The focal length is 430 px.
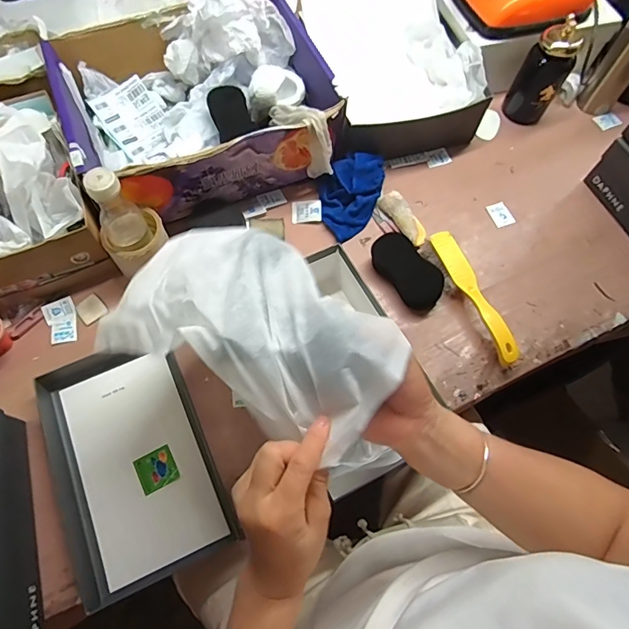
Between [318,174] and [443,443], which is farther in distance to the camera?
[318,174]

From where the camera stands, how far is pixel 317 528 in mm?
310

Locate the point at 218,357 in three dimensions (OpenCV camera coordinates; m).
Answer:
(-0.071, 0.032, 0.315)

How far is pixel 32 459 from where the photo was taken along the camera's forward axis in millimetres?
558

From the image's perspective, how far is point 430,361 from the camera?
2.113 feet

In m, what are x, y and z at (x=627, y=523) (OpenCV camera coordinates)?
(0.247, 0.166, 0.348)

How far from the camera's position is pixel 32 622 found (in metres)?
0.464

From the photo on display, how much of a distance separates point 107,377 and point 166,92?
51.8 centimetres

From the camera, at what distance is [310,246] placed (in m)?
0.726

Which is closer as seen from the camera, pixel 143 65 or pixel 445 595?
pixel 445 595

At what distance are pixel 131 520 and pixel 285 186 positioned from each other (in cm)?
56.9

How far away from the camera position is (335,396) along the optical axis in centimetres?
31.7

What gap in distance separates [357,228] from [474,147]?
0.959ft

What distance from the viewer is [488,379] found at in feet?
2.078

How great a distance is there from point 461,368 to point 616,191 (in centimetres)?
41.7

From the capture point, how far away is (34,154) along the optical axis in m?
0.592

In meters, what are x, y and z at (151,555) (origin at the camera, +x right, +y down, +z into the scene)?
(-0.210, 0.312, 0.540)

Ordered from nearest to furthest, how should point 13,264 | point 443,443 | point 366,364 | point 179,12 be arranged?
1. point 366,364
2. point 443,443
3. point 13,264
4. point 179,12

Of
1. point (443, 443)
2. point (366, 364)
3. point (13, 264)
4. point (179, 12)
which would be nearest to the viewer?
point (366, 364)

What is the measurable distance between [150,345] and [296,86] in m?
0.557

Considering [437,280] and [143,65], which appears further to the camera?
[143,65]

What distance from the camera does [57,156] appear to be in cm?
64.2

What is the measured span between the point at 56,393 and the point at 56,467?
0.361ft
